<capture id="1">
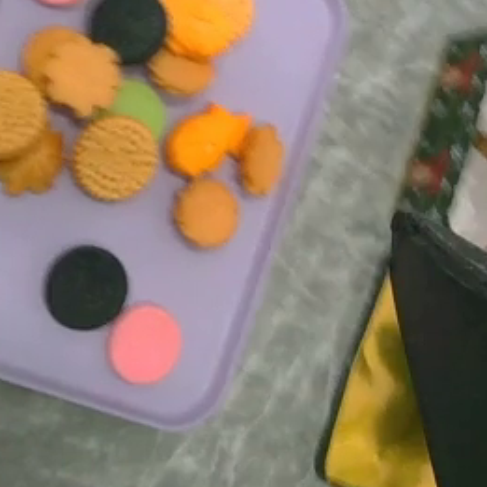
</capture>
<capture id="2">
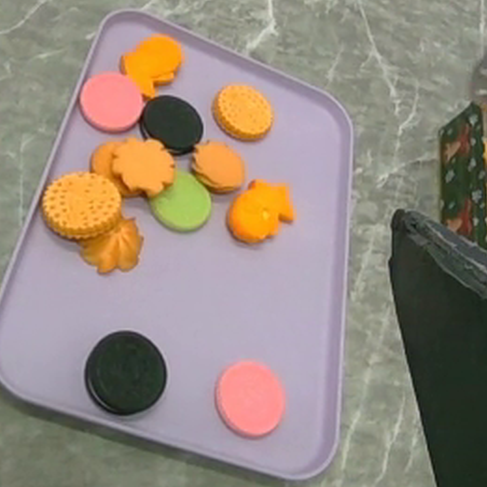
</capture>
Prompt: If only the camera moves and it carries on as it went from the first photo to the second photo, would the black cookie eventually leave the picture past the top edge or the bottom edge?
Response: the bottom edge

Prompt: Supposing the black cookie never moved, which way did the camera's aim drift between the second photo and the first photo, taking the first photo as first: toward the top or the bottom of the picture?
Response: the top

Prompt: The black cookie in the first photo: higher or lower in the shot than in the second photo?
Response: higher

